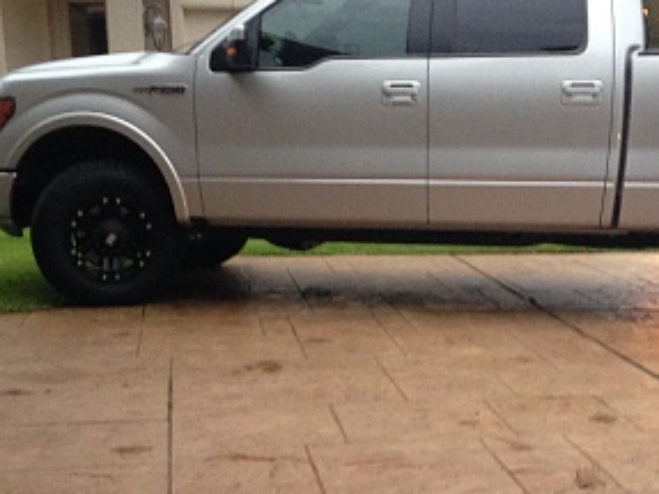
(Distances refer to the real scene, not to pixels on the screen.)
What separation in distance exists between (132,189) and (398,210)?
5.46 feet

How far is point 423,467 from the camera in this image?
4.52 meters

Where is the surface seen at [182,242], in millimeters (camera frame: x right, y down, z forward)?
(-930, -25, 7779)

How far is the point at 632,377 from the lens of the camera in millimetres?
5906

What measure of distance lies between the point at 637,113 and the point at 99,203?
3329 mm

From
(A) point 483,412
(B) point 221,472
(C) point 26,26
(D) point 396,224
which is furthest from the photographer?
(C) point 26,26

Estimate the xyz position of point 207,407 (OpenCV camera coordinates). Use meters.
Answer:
(-0.54, 0.72, 5.40)

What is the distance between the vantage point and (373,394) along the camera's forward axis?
5.62 metres

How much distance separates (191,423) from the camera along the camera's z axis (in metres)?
5.14

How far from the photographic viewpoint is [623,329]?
7138 mm

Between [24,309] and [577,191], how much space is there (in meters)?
3.54

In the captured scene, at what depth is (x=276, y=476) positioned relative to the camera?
14.5 feet

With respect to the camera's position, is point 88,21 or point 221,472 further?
point 88,21

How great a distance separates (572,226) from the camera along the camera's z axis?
7143mm

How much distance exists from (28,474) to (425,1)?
4036 mm

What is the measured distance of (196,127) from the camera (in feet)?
24.7

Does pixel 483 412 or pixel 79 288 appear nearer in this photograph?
pixel 483 412

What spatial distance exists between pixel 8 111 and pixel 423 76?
8.62ft

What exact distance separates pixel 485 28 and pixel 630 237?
61.0 inches

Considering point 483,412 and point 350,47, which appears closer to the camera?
point 483,412

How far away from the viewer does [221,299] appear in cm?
816

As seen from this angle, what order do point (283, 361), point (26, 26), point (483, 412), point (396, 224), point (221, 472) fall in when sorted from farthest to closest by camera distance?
point (26, 26) > point (396, 224) > point (283, 361) > point (483, 412) > point (221, 472)

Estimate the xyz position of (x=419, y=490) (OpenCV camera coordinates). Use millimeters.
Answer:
(319, 867, 4257)
